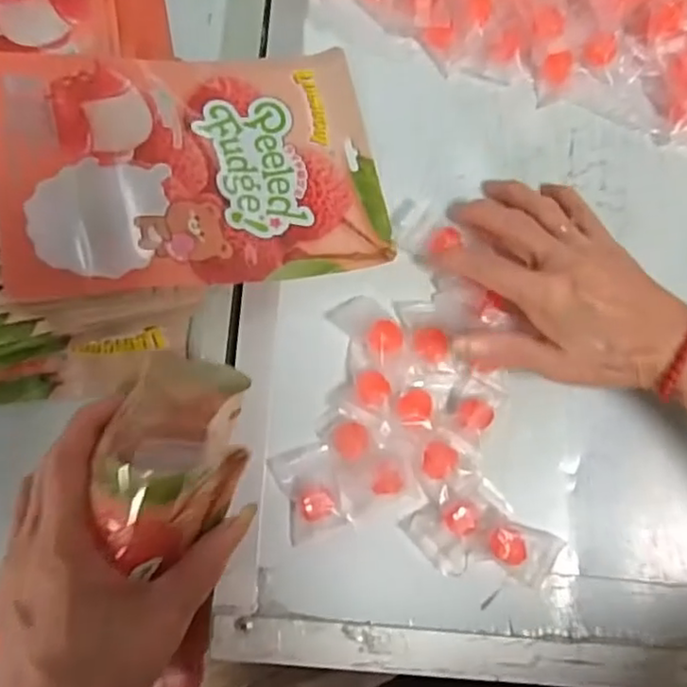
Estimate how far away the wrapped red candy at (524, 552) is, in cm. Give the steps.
Edge pixels: (476, 533), (553, 566)
Actual span ≈ 4.8 cm
Span in pixels = sqrt((553 - 476)^2 + (566 - 533)^2) = 84 px
Focal length ≈ 650 px
Distance = focal length * actual span / span in pixels = 650 * 4.8 / 84 = 37.1 cm
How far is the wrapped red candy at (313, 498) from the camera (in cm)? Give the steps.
Edge pixels: (297, 447), (324, 531)
Actual span ≈ 5.2 cm
Span in pixels = sqrt((324 - 297)^2 + (531 - 447)^2) = 88 px
Distance = focal length * actual span / span in pixels = 650 * 5.2 / 88 = 38.4 cm
